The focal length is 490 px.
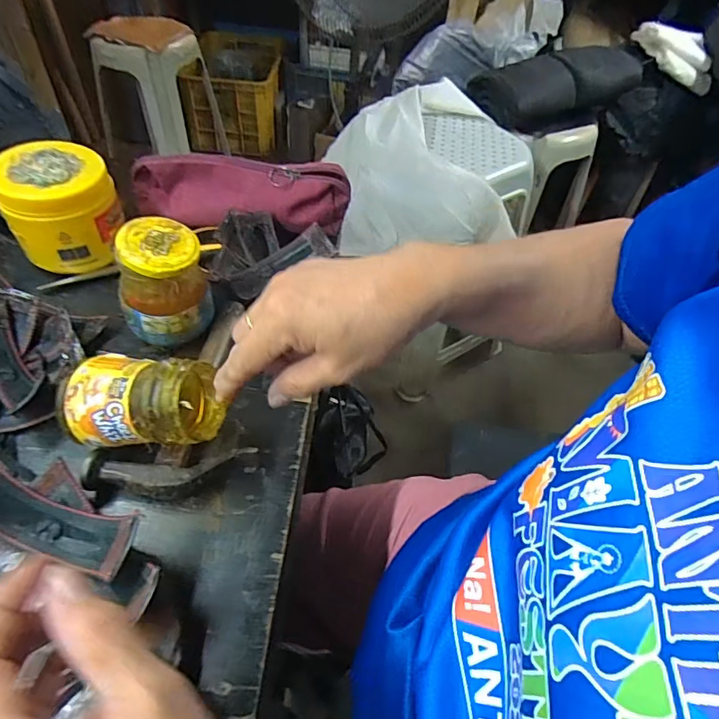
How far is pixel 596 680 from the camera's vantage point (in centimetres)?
16.9

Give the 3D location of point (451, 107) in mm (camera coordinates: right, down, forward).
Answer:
(202, -555, 1085)

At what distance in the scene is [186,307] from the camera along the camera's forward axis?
398mm

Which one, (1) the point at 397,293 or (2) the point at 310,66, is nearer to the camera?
(1) the point at 397,293

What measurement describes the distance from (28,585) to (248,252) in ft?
1.210

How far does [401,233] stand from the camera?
971 millimetres

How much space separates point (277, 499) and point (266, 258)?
0.791ft

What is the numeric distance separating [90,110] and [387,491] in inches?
83.11

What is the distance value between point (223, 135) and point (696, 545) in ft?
7.164

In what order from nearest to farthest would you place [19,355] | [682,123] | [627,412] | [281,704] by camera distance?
[627,412]
[19,355]
[281,704]
[682,123]

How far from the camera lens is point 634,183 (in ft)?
5.191

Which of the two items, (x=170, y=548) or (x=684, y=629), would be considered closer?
(x=684, y=629)

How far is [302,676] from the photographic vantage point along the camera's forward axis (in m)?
0.882

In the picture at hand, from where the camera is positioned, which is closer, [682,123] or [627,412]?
[627,412]

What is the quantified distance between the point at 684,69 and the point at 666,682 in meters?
1.548

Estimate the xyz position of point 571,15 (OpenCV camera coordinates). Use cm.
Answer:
(65.5, -106.2, 152.1)

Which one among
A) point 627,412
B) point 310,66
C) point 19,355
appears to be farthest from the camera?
point 310,66

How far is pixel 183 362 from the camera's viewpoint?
0.326 meters

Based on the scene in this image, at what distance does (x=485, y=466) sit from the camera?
622 mm

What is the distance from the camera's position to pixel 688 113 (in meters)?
1.326

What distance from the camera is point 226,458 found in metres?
0.350

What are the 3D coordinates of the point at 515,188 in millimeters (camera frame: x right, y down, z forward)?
(312, -342, 985)

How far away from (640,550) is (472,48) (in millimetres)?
1480
